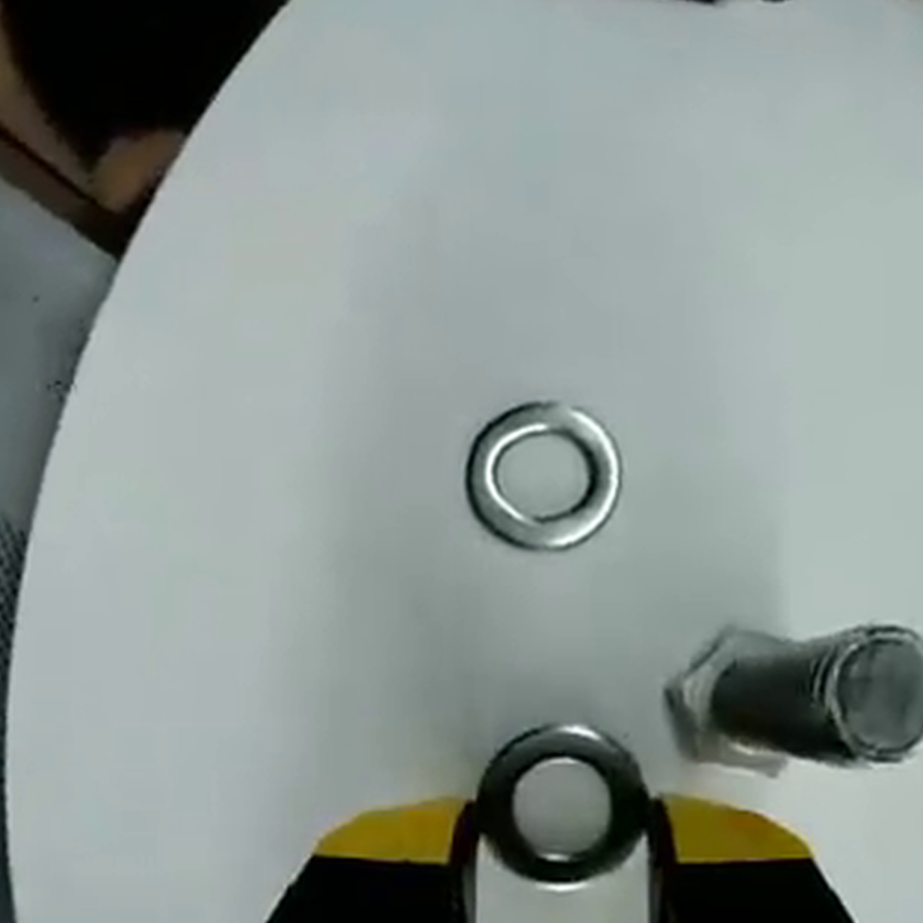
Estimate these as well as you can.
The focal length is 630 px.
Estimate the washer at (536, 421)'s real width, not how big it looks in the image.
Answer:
Approximately 3.5 cm.
